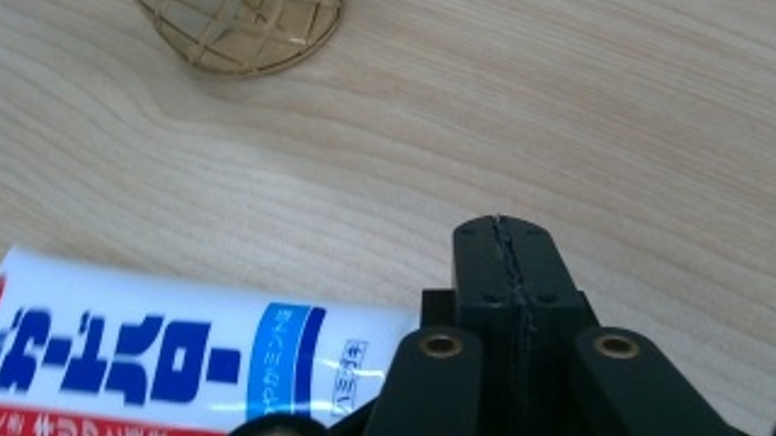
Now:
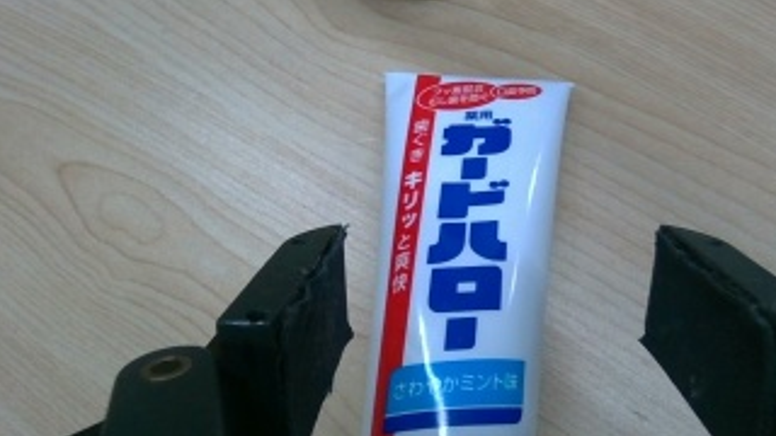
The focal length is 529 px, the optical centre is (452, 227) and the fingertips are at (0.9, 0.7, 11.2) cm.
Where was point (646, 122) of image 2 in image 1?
[479, 177]
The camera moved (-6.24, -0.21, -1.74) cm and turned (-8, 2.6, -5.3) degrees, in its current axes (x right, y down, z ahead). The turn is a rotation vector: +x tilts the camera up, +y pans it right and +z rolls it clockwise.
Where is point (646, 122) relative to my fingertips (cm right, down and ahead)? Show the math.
Same point in image 1: (479, 177)
Lens distortion: small
Corrected for the turn = (479, 177) rotated by (8, -2.6, 5.3) degrees = (463, 103)
Disparity in x = 463 − 646 = -183 px
Pixels from centre = 463 − 452 = 11 px
Depth = (focal length × move right − pixels from centre × move ahead) / disparity = (529 × (-6.24) − 11 × (-1.74)) / (-183) = (-3300.96 − (-19.14)) / (-183) = -3281.82 / (-183) = 17.9 cm
Right of the camera = (x − centre x) × depth / focal length = (646 − 452) × 17.9 / 529 = 6.6 cm
Down from the camera = (y − centre y) × depth / focal length = (122 − 227) × 17.9 / 529 = -3.6 cm
From the fingertips = (right, down, depth) − fingertips = (6.6, -3.6, 17.9) − (0.9, 0.7, 11.2) = (5.7, -4.3, 6.7) cm
Between the fingers? no
